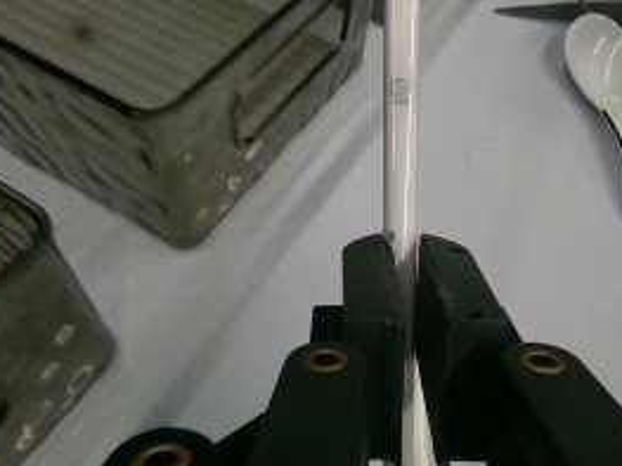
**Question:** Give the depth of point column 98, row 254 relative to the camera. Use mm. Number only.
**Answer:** 209

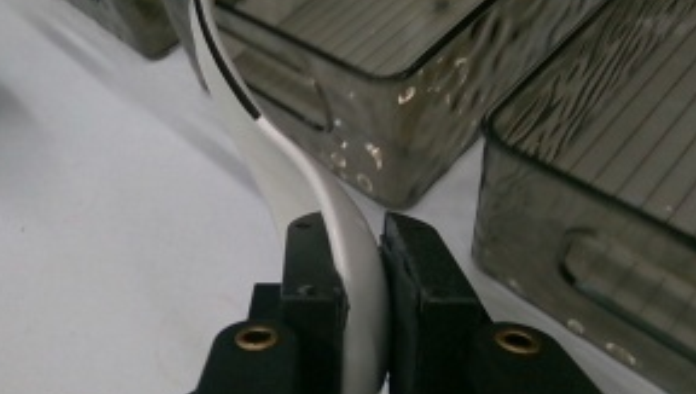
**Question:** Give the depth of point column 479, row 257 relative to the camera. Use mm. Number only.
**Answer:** 200

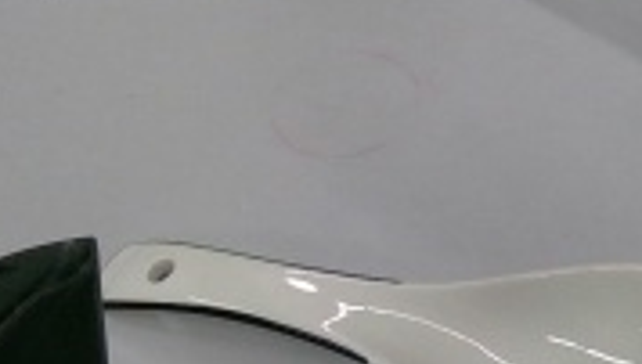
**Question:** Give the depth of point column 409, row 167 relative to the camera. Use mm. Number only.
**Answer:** 187

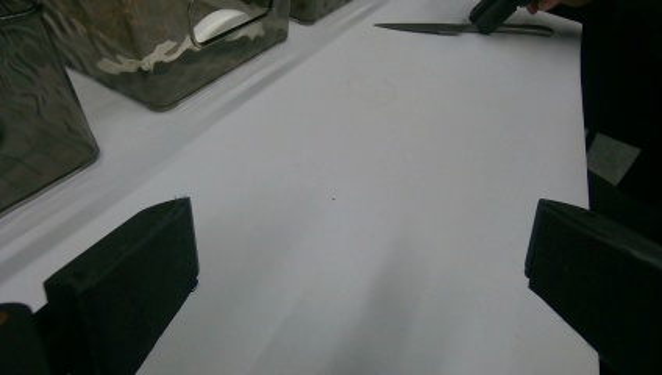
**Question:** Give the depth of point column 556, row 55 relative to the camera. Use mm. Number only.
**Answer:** 372

